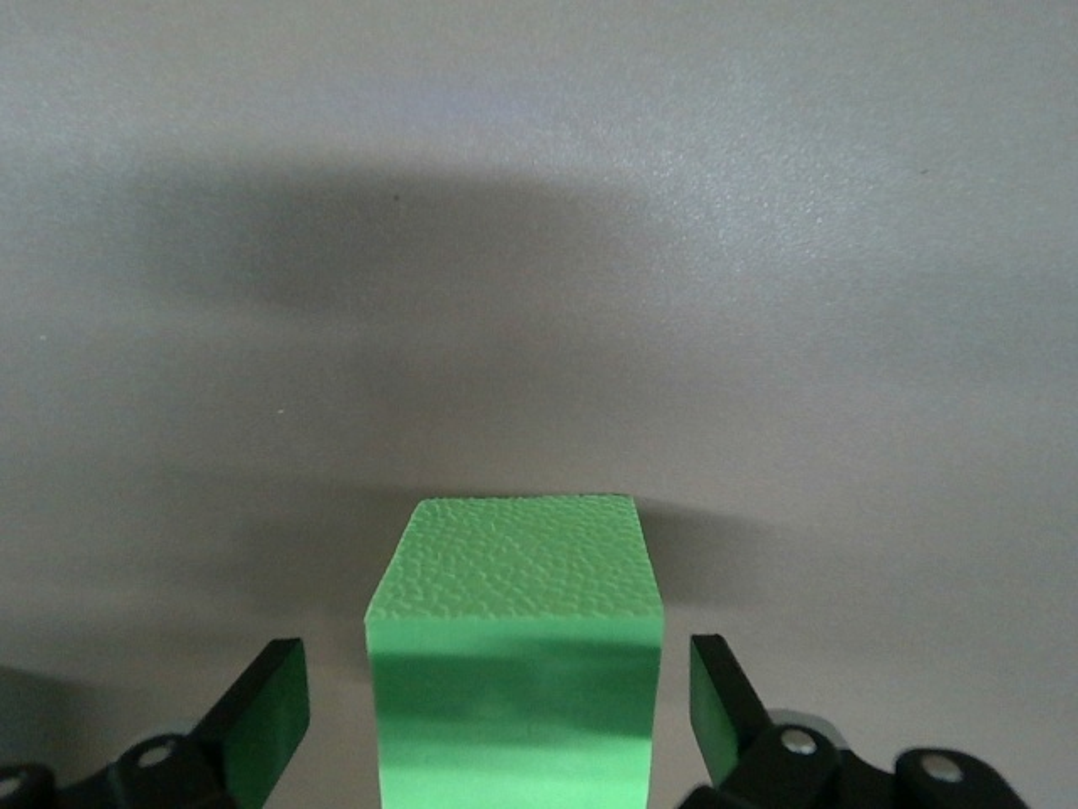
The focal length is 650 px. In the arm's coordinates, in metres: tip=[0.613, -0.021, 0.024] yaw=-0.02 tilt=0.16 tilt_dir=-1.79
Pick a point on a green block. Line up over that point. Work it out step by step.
Green block: pixel (511, 663)
Where the gripper would land: (500, 644)
Gap right in the image ≈ 0.005 m
Gap up in the image ≈ 0.017 m, after correcting for the viewing angle (in raw pixels, the point is below the landing spot)
Image right, in the arm's axes = (cos(yaw), sin(yaw)) = (cos(-0.02), sin(-0.02)) = (1.000, -0.020)
Image up, in the arm's axes = (-sin(yaw), cos(yaw)) = (0.020, 1.000)
Move = gap right × image right + gap up × image up = 0.005 × (1.000, -0.020) + 0.017 × (0.020, 1.000) = (0.005, 0.017) m
New position = tip + move = (0.613, -0.021) + (0.005, 0.017) = (0.618, -0.004) m
Distance to move = √(0.005² + 0.017²) = 0.018 m
Lined up before the move (within 0.02 m)? 0.018 < 0.02, so yes
